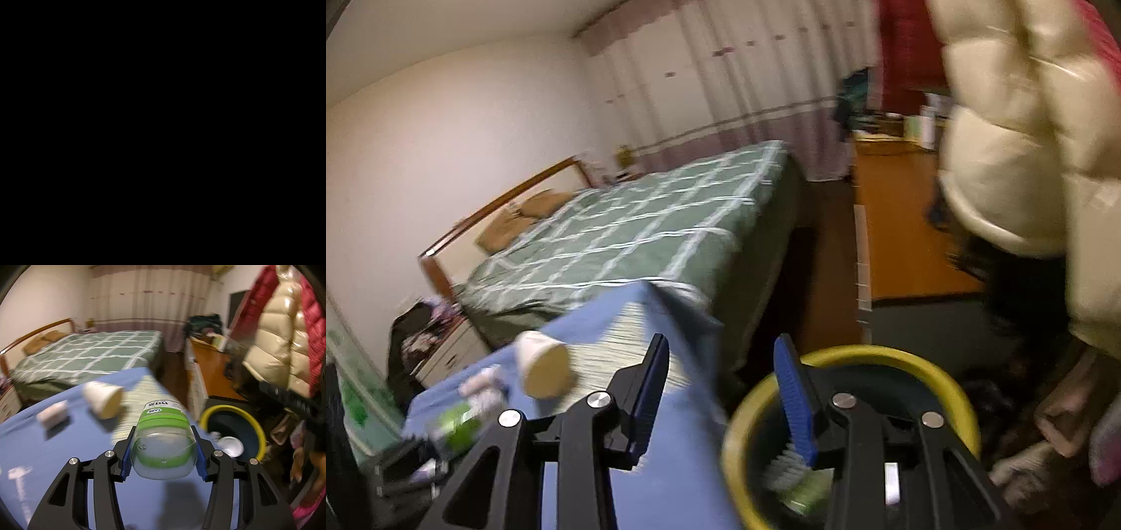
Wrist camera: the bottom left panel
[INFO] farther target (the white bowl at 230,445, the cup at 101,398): white bowl
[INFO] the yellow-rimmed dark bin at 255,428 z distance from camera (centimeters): 33.4
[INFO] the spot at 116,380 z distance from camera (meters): 0.354
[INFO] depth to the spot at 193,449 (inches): 3.3
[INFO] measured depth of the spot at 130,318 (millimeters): 2392
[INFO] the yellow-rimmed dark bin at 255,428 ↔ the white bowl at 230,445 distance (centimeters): 12.6
